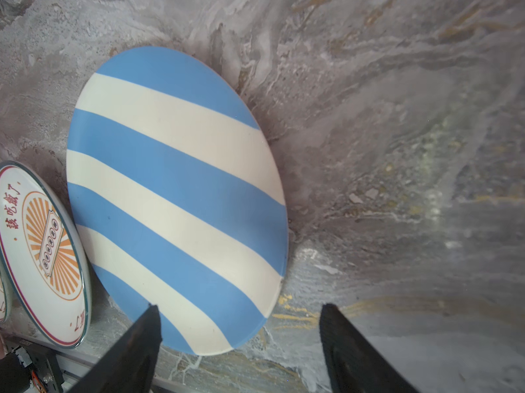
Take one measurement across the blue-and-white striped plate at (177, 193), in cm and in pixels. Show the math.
True size ≈ 19.3 cm
Opposite edges: (126, 51), (229, 350)
Size in the image = √((229 − 126)² + (350 − 51)²) = 316 px
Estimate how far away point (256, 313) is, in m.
0.13
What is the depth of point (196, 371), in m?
0.19
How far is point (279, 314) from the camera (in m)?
0.14
